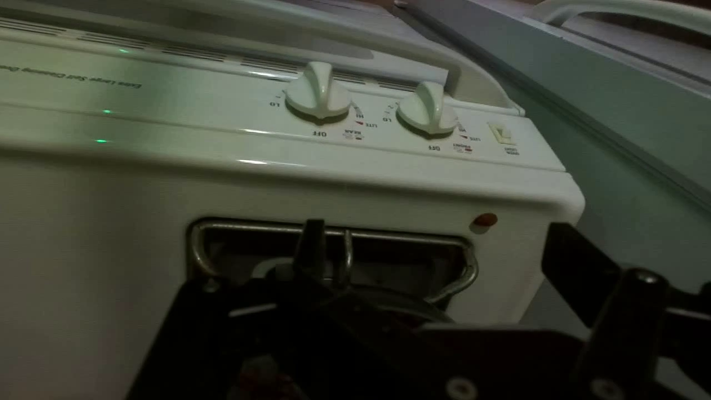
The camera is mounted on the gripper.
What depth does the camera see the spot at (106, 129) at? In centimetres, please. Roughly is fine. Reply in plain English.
It's roughly 25 cm from the lens.
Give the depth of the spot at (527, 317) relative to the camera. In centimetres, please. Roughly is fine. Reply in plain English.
40 cm, roughly.
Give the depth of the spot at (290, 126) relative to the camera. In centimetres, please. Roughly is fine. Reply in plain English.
Somewhere near 29 cm.
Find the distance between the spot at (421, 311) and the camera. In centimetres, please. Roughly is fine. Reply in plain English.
Looks like 24 cm.
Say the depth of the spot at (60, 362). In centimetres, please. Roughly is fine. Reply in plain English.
That's 33 cm.
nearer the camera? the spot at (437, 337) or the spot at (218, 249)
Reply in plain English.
The spot at (437, 337) is the nearer one.
